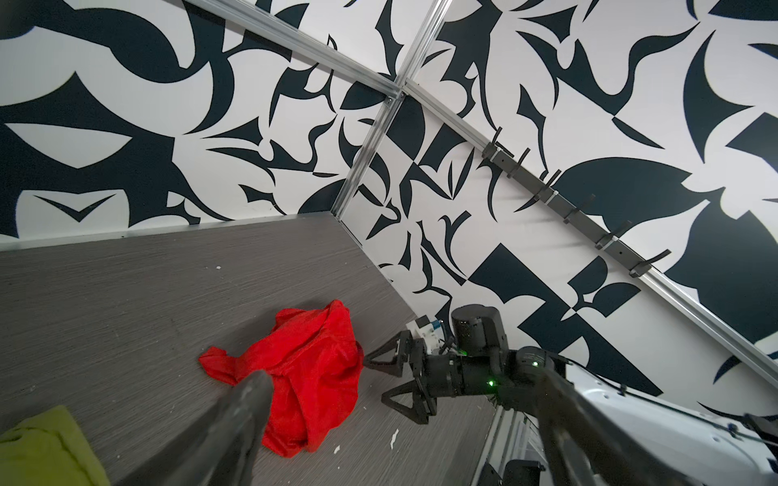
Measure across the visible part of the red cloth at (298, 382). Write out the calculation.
Physical span ≈ 17.6 cm
Edges: (271, 331), (326, 435)
Span in pixels = √((326 − 271)² + (435 − 331)²) = 118 px
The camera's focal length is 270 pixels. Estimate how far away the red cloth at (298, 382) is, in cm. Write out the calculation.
Distance = focal length × physical span ÷ span in pixels = 270 × 17.6 ÷ 118 = 40.3 cm
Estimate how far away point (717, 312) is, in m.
0.505
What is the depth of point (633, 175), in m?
0.543
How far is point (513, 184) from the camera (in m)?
0.661
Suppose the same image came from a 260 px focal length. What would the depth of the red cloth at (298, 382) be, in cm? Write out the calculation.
Distance = focal length × physical span ÷ span in pixels = 260 × 17.6 ÷ 118 = 38.8 cm
